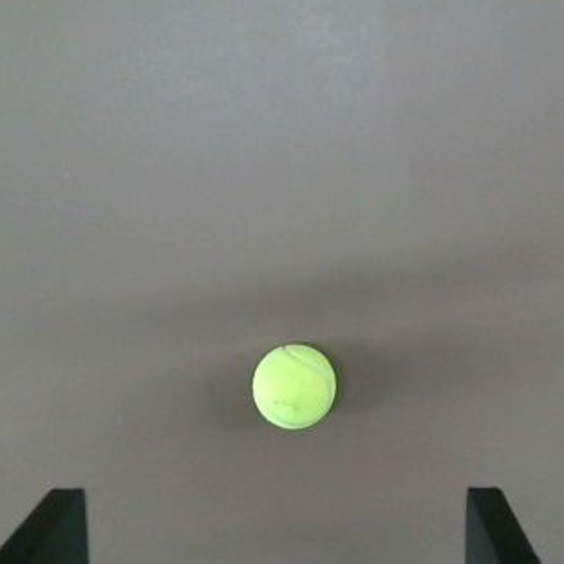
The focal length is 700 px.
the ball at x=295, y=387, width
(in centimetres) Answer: Something like 6.6 centimetres.
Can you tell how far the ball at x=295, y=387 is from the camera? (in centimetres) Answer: Its depth is about 53.6 centimetres.
